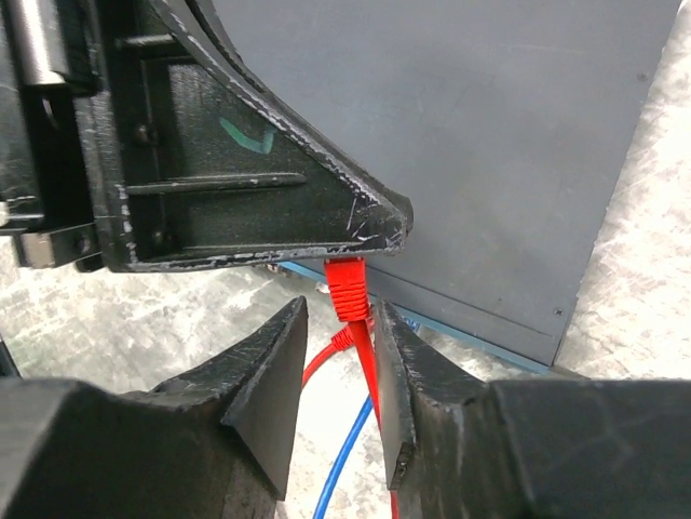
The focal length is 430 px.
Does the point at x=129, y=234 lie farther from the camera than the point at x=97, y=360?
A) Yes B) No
B) No

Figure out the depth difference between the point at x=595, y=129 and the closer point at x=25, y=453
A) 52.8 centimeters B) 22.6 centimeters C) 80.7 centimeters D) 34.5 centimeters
B) 22.6 centimeters

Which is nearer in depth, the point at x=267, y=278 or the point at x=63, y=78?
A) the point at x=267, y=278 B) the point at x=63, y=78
B) the point at x=63, y=78

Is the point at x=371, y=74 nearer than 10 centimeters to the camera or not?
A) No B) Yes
A) No

